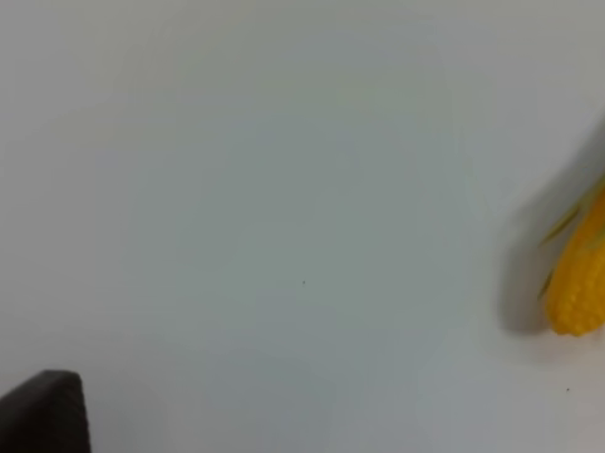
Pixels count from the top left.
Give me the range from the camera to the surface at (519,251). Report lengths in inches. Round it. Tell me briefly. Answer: 16 inches or so.
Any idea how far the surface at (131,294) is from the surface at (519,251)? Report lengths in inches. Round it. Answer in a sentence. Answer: It comes to 8 inches.
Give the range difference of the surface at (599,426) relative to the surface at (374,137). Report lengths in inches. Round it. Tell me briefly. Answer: -3 inches.
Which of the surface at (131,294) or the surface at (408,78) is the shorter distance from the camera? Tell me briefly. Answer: The surface at (131,294), by the look of it.
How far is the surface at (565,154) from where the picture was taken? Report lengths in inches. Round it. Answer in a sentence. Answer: The depth is 17 inches.
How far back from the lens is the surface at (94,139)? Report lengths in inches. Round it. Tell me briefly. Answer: Depth: 18 inches.
